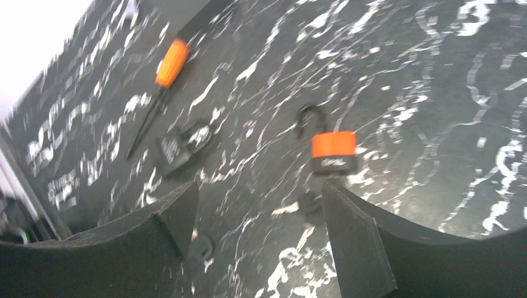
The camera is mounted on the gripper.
Operator: If the dark padlock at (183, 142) tows the orange-and-black lock behind it, which way is the pair heading in the image, left or right?
A. left
B. right
Robot: A. left
Operator: To open up the sideways distance to the dark padlock, should the arm shift right or left as seen by the wrist camera?
A. left
B. right
Robot: B. right
